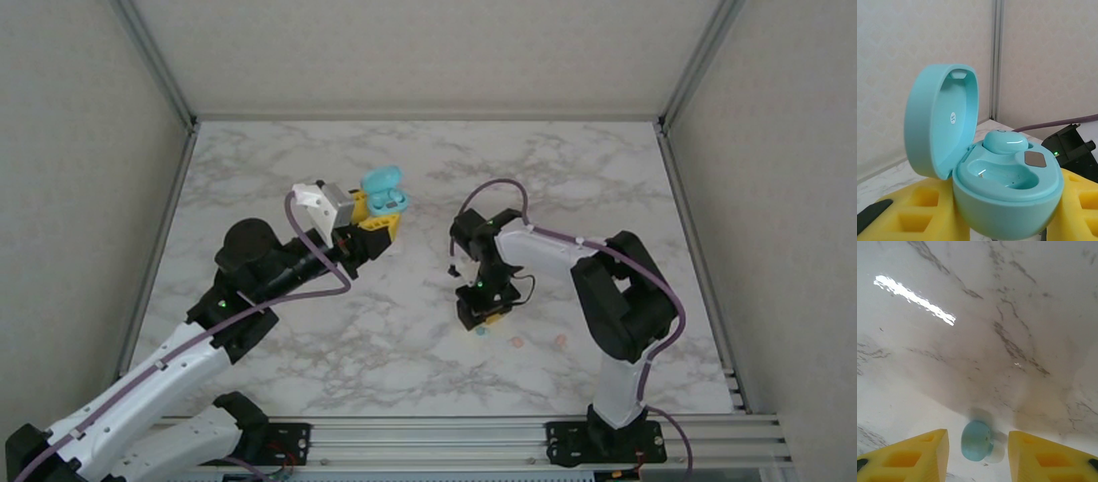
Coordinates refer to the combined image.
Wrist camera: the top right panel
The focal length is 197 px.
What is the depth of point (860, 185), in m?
0.524
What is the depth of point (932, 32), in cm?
60.0
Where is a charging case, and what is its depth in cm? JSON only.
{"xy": [1007, 191], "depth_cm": 5.6}
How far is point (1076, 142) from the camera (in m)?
0.240
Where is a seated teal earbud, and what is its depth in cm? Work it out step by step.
Location: (1005, 141)
Endpoints: (983, 142), (1027, 142)
Apparent size = 1027 - 983 = 44 px
Real size ≈ 2.1 cm
Distance = focal length × real size / apparent size = 197 × 2.1 / 44 = 9.4 cm
